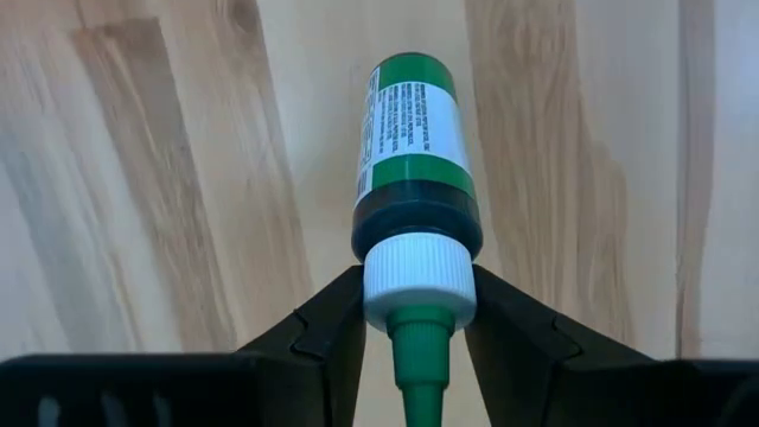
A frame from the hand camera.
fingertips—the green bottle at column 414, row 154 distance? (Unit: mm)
37 millimetres
